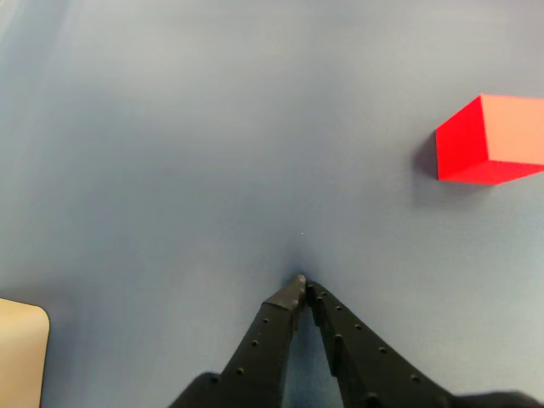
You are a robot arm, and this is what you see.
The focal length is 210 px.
For the log: distance between the surface at column 484, row 54 and the red cube at column 493, row 140 (cm)?

It's about 9.2cm.

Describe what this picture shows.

A black gripper points over a smooth grey surface, with a bright red block on the right and part of a tan object with rounded corners at the left edge.

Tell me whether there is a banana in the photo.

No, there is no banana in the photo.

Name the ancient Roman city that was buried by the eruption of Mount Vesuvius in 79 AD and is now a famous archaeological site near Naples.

The city was Pompeii.

